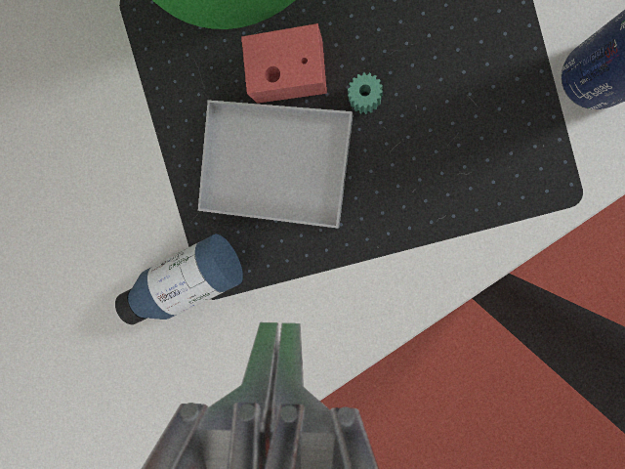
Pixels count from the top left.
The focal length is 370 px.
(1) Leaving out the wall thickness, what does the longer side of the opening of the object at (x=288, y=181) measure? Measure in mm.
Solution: 120 mm.
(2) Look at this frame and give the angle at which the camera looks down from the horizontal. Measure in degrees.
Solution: 80 degrees.
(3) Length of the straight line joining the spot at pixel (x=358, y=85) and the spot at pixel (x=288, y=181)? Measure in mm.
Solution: 97 mm.
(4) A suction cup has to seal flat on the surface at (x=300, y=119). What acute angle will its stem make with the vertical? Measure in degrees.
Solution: 0 degrees.
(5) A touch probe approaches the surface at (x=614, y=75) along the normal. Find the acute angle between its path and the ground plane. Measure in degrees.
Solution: 0 degrees.
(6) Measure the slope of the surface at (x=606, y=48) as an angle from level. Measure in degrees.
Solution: 90 degrees.
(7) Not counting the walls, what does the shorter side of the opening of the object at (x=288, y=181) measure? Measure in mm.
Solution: 91 mm.
